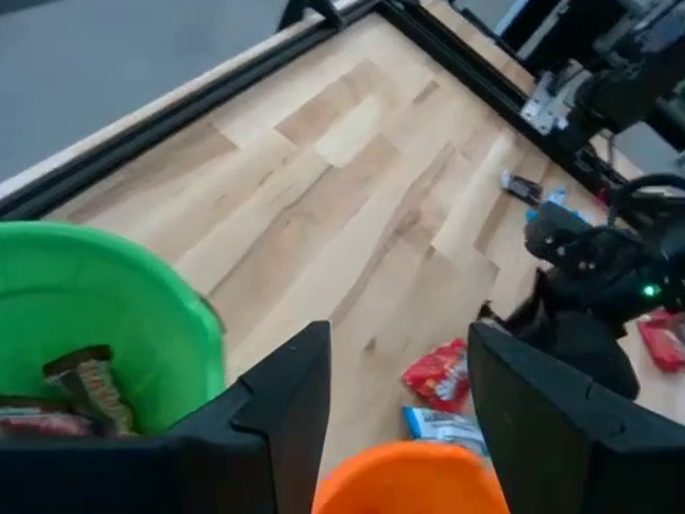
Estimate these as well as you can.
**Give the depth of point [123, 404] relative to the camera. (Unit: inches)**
12.0 inches

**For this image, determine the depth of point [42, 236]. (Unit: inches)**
9.2 inches

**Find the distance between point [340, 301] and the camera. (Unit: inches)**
17.4 inches

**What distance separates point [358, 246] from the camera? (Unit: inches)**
19.1 inches

